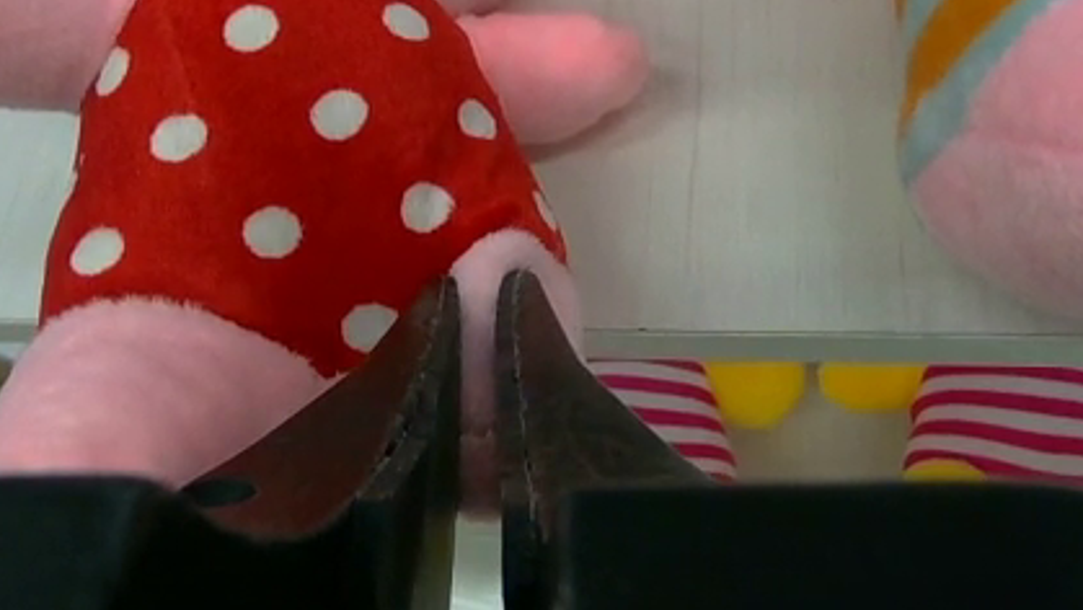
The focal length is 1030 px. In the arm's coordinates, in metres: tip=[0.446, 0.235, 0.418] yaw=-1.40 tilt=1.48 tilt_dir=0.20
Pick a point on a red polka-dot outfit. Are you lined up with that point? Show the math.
Red polka-dot outfit: at (298, 148)
Where the gripper would land, going straight down: (483, 299)
Gap right in the image ≈ -0.019 m
Gap up in the image ≈ 0.015 m
Image right, in the arm's axes = (cos(yaw), sin(yaw)) = (cos(-1.40), sin(-1.40)) = (0.170, -0.985)
Image up, in the arm's axes = (-sin(yaw), cos(yaw)) = (0.985, 0.170)
Move = gap right × image right + gap up × image up = -0.019 × (0.170, -0.985) + 0.015 × (0.985, 0.170) = (0.012, 0.021) m
New position = tip + move = (0.446, 0.235) + (0.012, 0.021) = (0.458, 0.256) m
Distance to move = √(0.012² + 0.021²) = 0.024 m
Lined up (within 0.02 m)? 0.024 ≥ 0.02, so no
